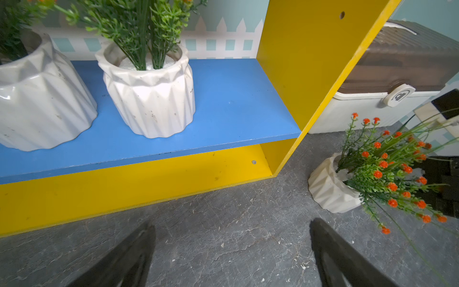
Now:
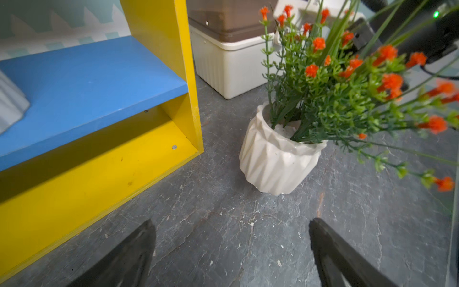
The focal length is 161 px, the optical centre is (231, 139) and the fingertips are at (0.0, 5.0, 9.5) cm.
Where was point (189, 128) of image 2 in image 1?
[274, 155]
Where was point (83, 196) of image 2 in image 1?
[184, 172]
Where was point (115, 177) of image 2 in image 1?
[207, 168]
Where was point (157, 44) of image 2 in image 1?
[285, 87]
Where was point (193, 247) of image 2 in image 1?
[252, 258]
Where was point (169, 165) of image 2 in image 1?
[247, 177]
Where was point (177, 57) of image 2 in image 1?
[304, 108]
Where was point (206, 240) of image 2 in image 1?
[263, 259]
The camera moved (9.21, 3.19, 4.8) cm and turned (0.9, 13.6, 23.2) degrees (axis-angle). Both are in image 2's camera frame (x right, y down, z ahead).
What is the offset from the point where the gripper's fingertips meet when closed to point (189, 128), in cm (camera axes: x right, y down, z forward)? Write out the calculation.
In image 1: (274, 155)
Lens distortion: small
Corrected for the turn = (274, 155) rotated by (-0.9, -13.6, -23.2) degrees = (239, 147)
Shift in x = 239 - 189 = 50 px
Pixels from centre = 239 - 231 = 8 px
Depth = (focal length * move right - pixels from centre * move ahead) / shift = (161 * 9.21 - 8 * 4.8) / 50 = (1482.81 - 38.4) / 50 = 1444.41 / 50 = 28.9 cm
Right of the camera ~ -7.6 cm
Down from the camera ~ -1.8 cm
Offset = (right, down, depth) - fingertips = (-7.6, -1.8, 28.9) - (0.0, 5.0, 9.5) = (-7.6, -6.8, 19.4) cm
Would the fingertips close on that exact spot? no
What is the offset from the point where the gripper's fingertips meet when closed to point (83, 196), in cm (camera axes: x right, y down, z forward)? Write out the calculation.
In image 1: (184, 172)
Lens distortion: small
Corrected for the turn = (184, 172) rotated by (-0.9, -13.6, -23.2) degrees = (159, 203)
Shift in x = 159 - 83 = 76 px
Pixels from centre = 159 - 231 = -72 px
Depth = (focal length * move right - pixels from centre * move ahead) / shift = (161 * 9.21 - (-72) * 4.8) / 76 = (1482.81 - (-345.6)) / 76 = 1828.41 / 76 = 24.1 cm
Right of the camera ~ -22.3 cm
Down from the camera ~ 8.1 cm
Offset = (right, down, depth) - fingertips = (-22.3, 8.1, 24.1) - (0.0, 5.0, 9.5) = (-22.3, 3.1, 14.6) cm
Would the fingertips close on that exact spot? no
